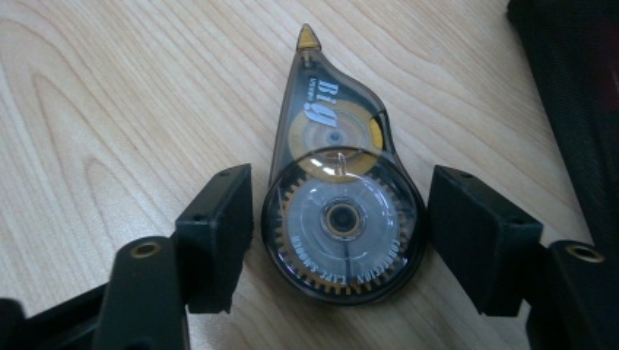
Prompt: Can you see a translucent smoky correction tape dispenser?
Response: yes

